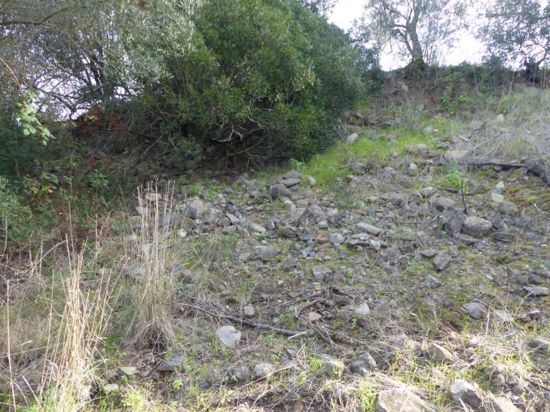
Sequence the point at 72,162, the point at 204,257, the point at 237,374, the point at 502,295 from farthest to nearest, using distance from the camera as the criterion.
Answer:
the point at 72,162, the point at 204,257, the point at 502,295, the point at 237,374

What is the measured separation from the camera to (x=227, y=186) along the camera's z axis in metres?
6.98

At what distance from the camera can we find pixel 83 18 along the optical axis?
505 centimetres

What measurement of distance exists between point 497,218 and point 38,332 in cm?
457

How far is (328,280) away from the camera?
4.23 metres

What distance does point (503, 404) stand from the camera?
104 inches

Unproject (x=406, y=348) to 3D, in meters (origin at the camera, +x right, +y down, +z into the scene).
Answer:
(0.99, 1.07, 3.23)

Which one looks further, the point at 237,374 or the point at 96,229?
the point at 96,229

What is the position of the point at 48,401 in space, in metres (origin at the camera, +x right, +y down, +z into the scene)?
(-1.36, 1.17, 2.57)

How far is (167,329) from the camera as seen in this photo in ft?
11.4

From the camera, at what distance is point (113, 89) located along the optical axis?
7.75 meters

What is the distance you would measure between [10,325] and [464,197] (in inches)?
192

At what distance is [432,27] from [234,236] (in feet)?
25.0

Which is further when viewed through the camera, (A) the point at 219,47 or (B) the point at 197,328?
(A) the point at 219,47

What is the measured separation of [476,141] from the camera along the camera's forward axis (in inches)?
259

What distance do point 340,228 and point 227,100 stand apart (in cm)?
270

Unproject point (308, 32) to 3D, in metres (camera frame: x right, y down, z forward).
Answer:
(0.63, -3.23, 7.97)

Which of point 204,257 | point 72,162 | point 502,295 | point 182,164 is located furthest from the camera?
point 182,164

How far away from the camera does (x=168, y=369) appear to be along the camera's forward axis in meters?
3.18

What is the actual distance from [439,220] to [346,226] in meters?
1.06

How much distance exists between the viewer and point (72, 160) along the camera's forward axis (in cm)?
633

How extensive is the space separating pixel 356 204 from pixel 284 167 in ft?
7.16

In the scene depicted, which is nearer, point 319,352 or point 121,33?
point 319,352
